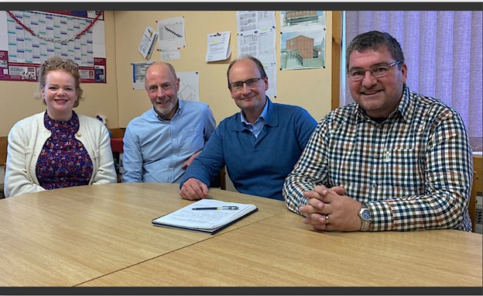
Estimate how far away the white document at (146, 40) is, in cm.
324.2
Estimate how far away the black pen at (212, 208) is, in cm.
141.9
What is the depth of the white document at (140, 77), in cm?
334.8
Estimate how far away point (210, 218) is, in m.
1.329
